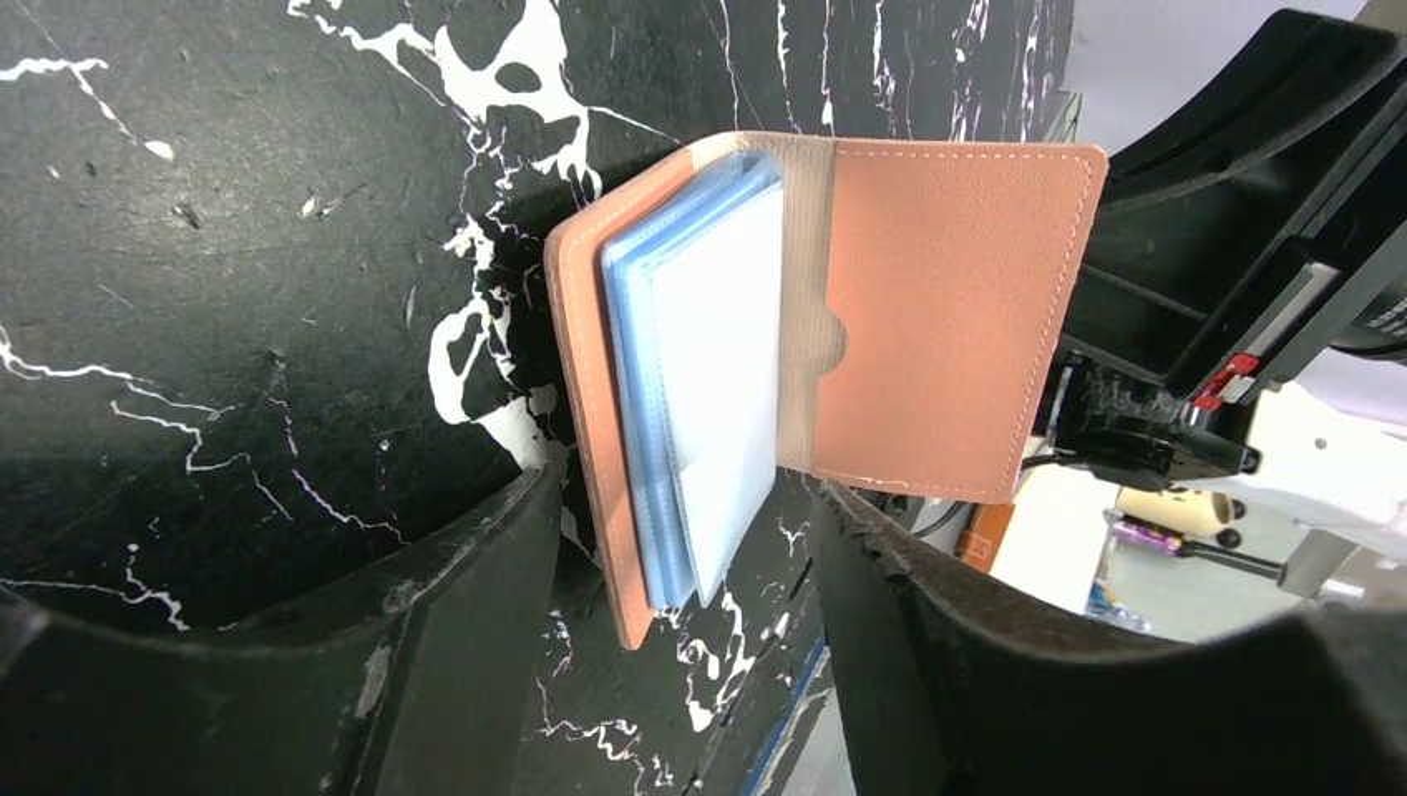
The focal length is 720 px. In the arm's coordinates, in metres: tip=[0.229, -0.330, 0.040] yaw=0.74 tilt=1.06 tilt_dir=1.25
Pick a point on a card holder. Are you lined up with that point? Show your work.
Card holder: at (929, 317)
Where the gripper would land if lowered vertically: (664, 485)
Offset right in the image ≈ 0.070 m
Offset up in the image ≈ 0.024 m
Image right, in the arm's axes = (cos(yaw), sin(yaw)) = (cos(0.74), sin(0.74)) = (0.738, 0.674)
Image up, in the arm's axes = (-sin(yaw), cos(yaw)) = (-0.674, 0.738)
Move = offset right × image right + offset up × image up = 0.070 × (0.738, 0.674) + 0.024 × (-0.674, 0.738) = (0.035, 0.065) m
New position = tip + move = (0.229, -0.330) + (0.035, 0.065) = (0.264, -0.265) m
Distance to move = √(0.035² + 0.065²) = 0.074 m
Lined up (within 0.02 m)? 0.074 ≥ 0.02, so no
